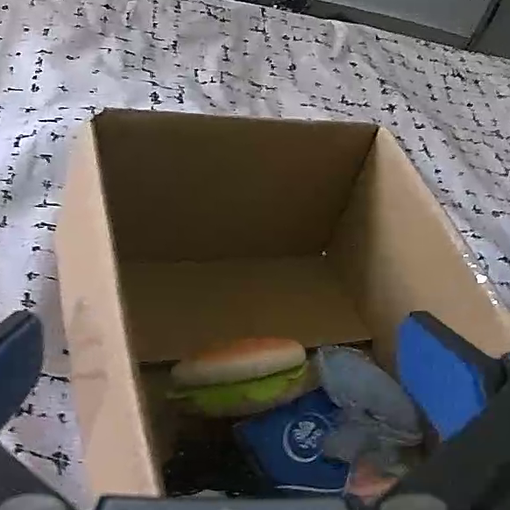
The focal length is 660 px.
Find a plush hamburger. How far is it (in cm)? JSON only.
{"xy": [244, 377], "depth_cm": 27.4}
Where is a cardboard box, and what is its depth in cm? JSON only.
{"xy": [200, 230], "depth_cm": 35.6}
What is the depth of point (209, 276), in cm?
36.2
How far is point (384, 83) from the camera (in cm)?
60.9
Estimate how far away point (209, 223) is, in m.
0.354
